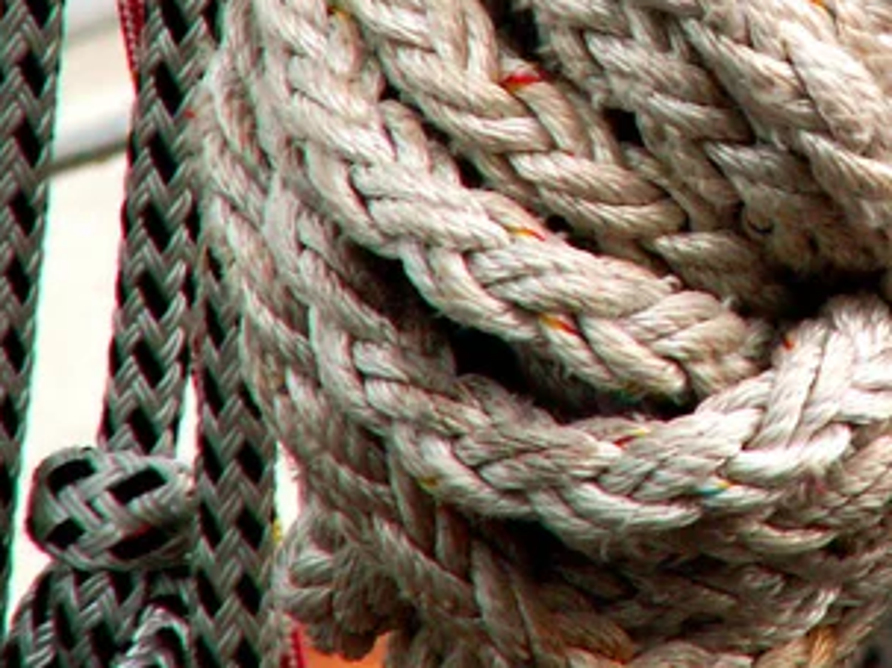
the rope loop near (113, 510) width = 3.0 centimetres
range the rope knot near (669, 537) to the rope loop near (113, 510) = 16.4 centimetres
depth at the rope knot near (669, 537) = 51.2 centimetres
camera range to the rope loop near (113, 510) = 63.8 centimetres
